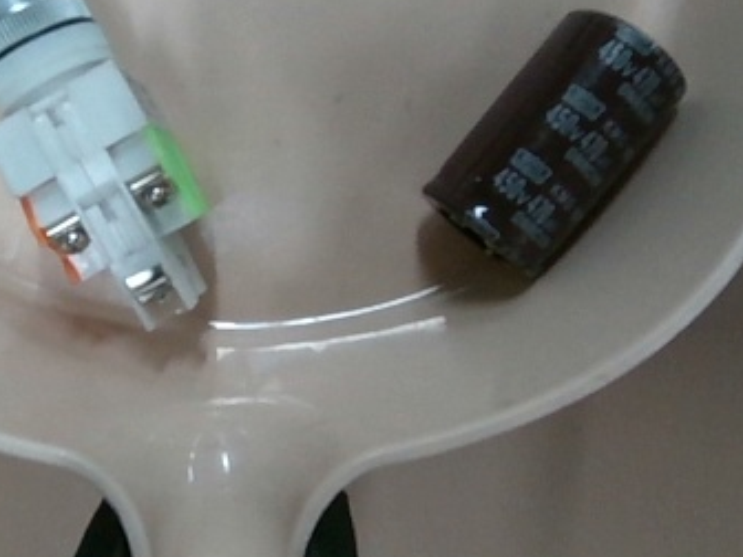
[request] Was the camera aimed too far left to have the dark block near 560,142 centred?
[reply] yes
[request] Turn this picture through a full turn: is the dark block near 560,142 then on the left or right of it?
[reply] right
